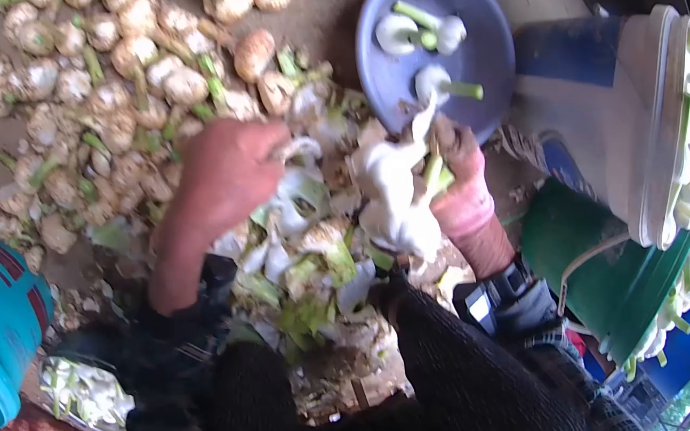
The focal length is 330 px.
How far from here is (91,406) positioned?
396 millimetres

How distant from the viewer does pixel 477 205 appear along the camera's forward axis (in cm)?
30.1

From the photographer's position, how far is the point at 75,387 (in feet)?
1.252

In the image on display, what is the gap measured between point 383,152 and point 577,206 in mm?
512

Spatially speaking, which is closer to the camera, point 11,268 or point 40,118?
point 40,118

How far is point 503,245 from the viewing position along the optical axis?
31.4cm

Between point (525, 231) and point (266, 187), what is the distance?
23.80 inches

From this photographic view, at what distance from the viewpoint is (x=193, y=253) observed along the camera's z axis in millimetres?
204

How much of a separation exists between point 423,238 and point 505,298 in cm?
20.8

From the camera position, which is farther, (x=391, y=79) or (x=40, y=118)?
(x=391, y=79)

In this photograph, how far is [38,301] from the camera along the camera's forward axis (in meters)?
0.337

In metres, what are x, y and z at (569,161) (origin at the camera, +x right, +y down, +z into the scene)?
(0.306, -0.060, 0.357)

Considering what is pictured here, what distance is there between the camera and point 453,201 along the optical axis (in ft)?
0.983

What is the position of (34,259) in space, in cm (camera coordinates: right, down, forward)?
(-45.3, 8.5, 32.0)

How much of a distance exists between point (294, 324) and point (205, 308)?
135mm

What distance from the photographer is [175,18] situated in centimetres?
26.1

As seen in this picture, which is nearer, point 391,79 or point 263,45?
point 263,45

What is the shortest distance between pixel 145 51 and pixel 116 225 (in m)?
0.223

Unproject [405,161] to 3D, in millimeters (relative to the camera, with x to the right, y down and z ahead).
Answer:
(48, -42, 253)

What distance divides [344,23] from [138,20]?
0.823 ft

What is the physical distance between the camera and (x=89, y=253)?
1.229 ft
